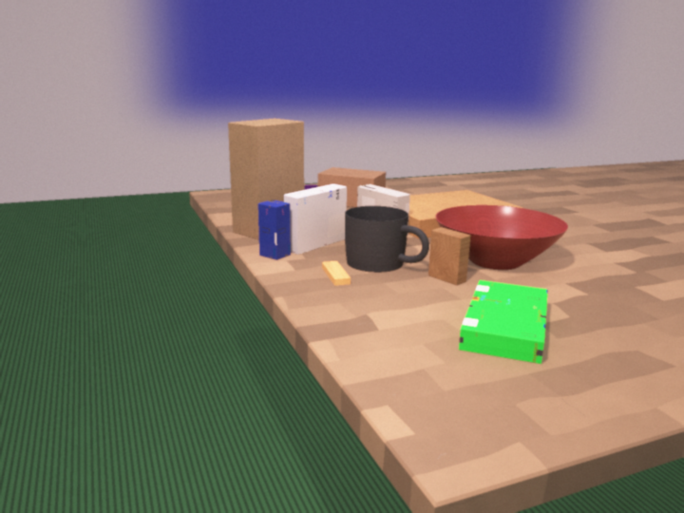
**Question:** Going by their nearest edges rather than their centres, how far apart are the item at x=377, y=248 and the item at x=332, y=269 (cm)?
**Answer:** 1.6

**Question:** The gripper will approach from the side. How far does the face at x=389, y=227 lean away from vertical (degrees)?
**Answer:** 0

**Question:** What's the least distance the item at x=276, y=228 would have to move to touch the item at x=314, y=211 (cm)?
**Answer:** 0.9

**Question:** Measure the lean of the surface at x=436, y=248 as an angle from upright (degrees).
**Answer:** 0

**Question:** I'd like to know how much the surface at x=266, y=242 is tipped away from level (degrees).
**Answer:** 90

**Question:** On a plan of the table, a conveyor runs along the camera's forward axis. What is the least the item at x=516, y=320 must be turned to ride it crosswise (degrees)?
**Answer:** 70

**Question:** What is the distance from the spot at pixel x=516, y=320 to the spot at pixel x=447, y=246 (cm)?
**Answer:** 17.7

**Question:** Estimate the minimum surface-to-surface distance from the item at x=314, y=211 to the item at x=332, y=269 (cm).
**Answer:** 6.6

